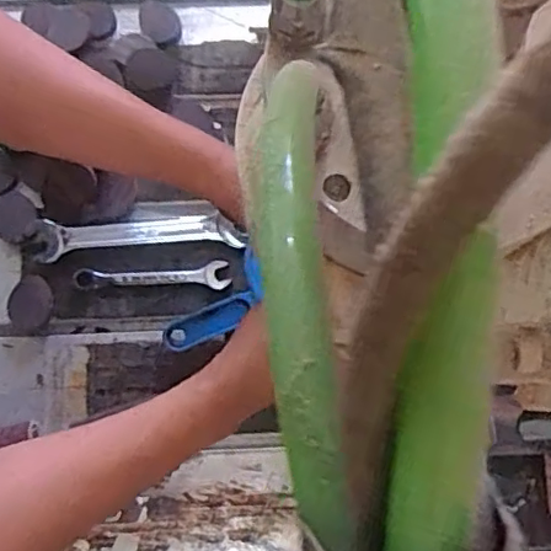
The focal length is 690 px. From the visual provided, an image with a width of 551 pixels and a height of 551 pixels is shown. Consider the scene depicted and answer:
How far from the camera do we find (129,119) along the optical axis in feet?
1.463

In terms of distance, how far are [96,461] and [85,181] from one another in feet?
0.868

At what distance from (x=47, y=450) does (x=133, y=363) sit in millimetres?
153

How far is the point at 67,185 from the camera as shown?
600 millimetres

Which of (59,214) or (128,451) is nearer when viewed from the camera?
(128,451)

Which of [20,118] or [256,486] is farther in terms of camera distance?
[256,486]

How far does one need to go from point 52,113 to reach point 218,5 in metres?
0.264

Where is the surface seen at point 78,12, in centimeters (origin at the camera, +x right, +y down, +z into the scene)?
(-18.4, -24.5, 63.5)

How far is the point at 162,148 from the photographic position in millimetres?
444

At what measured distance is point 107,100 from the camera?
0.449 metres

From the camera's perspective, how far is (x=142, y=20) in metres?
0.634

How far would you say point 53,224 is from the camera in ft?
1.929

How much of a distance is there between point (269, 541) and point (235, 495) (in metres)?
0.046

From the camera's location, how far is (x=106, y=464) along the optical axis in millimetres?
435

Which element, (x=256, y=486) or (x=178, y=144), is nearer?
(x=178, y=144)

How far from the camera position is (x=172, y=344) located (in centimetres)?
57.8

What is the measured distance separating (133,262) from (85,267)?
1.59 inches

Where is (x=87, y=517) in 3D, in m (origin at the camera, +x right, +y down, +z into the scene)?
(-0.113, 0.146, 0.421)

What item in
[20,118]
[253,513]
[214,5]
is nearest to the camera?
[20,118]

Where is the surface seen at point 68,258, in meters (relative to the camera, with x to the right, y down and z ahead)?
(-0.176, -0.014, 0.587)

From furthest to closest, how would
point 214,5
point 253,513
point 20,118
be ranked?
point 214,5 > point 253,513 > point 20,118

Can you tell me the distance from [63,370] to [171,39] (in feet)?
1.021

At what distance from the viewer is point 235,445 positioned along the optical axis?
57.7cm
